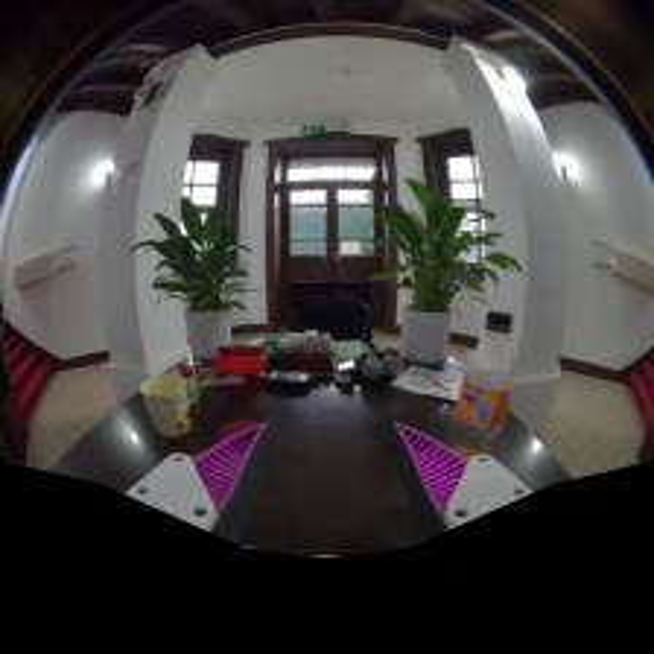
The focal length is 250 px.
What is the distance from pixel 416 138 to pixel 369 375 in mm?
3689

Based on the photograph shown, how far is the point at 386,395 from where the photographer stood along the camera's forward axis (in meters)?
0.552

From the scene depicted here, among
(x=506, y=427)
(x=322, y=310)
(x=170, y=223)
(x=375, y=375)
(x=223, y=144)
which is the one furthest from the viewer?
(x=223, y=144)

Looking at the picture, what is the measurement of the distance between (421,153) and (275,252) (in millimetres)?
2577

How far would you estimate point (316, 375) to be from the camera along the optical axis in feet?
2.094

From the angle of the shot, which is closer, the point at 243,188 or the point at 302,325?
the point at 302,325

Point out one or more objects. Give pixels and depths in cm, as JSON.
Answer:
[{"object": "dark counter", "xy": [308, 439], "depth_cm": 40.5}, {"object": "dark door", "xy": [325, 211], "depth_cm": 351.8}]

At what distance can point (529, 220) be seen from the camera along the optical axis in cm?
86.9

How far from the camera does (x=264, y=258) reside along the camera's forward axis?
3354 mm

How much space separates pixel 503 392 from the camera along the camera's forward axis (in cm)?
19.7

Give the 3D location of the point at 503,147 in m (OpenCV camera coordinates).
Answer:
(0.966, -0.984, 0.853)

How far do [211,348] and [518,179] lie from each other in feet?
5.171

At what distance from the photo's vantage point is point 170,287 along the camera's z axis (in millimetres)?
647

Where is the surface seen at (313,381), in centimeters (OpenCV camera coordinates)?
(-3.7, 13.9, 63.2)

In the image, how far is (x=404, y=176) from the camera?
2.971 m

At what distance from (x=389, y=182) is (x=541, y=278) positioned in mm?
2703

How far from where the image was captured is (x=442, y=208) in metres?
0.579
